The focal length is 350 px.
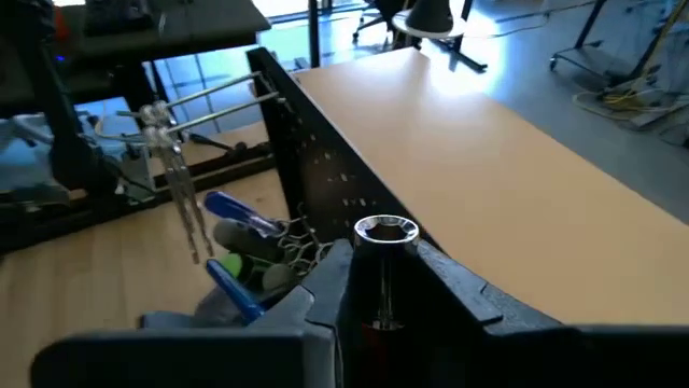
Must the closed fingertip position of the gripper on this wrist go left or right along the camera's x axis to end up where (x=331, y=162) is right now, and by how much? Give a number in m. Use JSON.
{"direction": "left", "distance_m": 0.024}

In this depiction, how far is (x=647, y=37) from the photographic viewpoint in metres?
2.953

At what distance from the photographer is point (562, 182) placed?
33.24 inches

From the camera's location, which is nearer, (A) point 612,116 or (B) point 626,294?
(B) point 626,294

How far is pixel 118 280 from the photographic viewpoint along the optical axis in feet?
1.990

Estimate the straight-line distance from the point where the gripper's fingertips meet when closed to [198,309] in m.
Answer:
0.523

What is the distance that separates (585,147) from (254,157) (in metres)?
2.266

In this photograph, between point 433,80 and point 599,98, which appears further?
point 599,98

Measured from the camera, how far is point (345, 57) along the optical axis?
2922 mm

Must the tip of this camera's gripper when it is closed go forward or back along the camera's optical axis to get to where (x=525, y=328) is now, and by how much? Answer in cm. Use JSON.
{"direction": "back", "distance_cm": 5.2}

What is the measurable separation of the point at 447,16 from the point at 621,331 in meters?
2.027

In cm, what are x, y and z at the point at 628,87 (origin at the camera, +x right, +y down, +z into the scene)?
(208.9, -81.1, 260.1)

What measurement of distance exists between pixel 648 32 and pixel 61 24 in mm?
4056

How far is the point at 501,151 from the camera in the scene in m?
0.925

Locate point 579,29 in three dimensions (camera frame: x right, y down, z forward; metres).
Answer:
(2.351, -1.703, 3.548)

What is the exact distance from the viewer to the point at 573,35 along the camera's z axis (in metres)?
3.468

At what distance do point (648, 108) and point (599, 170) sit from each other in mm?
2276

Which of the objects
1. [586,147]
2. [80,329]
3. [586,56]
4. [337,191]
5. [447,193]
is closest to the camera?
[337,191]

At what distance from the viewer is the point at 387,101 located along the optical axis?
1093 millimetres

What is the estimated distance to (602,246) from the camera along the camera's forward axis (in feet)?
2.314

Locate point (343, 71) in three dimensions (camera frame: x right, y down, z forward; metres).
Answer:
(-0.025, -0.439, 1.237)

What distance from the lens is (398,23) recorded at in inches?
72.87

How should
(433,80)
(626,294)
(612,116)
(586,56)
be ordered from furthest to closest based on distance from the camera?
(586,56)
(612,116)
(433,80)
(626,294)

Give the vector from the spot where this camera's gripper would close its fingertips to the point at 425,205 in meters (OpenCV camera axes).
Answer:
(0.155, 0.003, 0.664)

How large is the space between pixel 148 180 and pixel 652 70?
11.294 feet

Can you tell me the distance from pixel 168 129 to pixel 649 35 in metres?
4.055

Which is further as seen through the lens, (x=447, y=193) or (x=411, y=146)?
(x=411, y=146)
